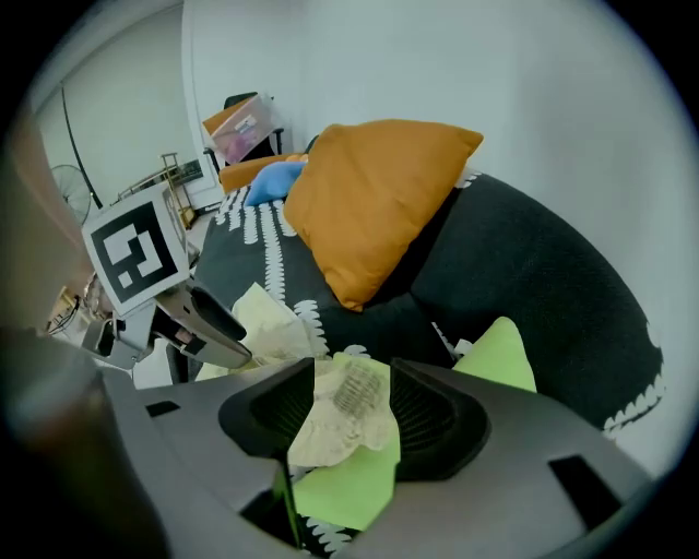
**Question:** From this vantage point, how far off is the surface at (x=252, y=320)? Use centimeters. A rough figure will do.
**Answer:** 28 centimeters

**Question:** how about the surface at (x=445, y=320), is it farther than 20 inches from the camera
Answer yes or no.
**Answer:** no

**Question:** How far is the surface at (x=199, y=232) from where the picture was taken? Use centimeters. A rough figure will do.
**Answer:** 124 centimeters

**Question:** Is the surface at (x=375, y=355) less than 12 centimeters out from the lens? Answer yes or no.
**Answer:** no

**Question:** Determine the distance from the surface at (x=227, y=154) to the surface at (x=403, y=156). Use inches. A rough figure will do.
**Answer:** 58 inches

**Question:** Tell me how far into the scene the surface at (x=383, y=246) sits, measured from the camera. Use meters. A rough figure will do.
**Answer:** 0.26 meters

